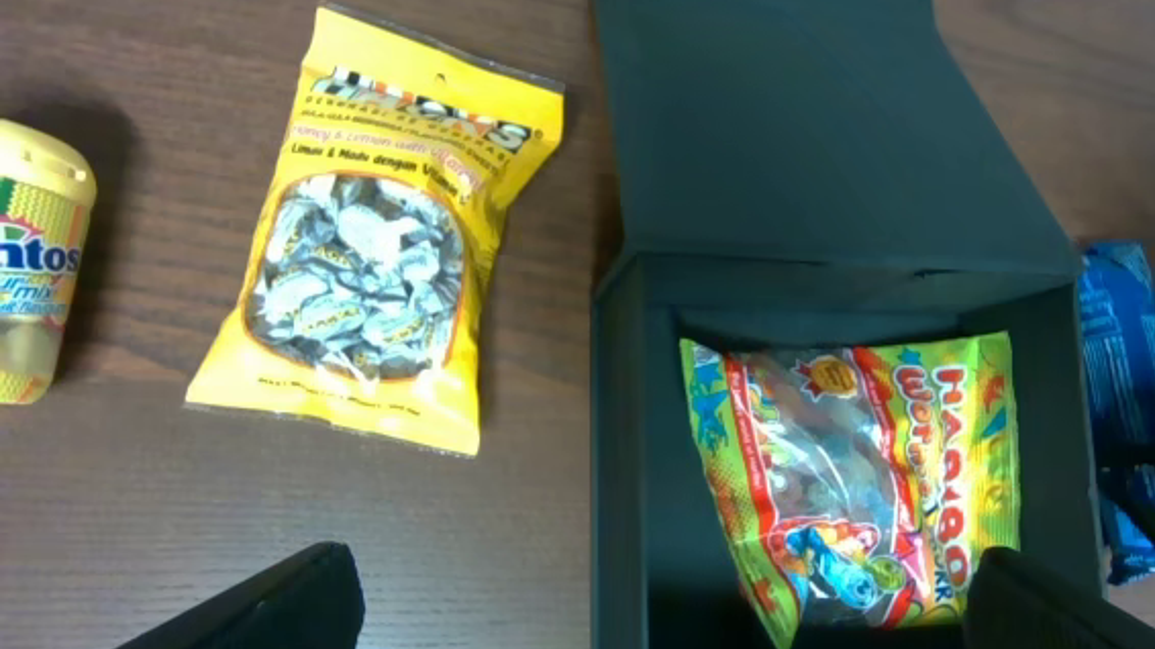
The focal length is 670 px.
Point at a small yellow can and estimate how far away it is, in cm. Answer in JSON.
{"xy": [47, 182], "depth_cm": 22.1}
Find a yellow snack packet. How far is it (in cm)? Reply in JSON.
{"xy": [423, 131], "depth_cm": 26.0}
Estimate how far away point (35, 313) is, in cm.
22.0
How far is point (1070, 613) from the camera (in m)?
0.071
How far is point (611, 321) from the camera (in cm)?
26.8
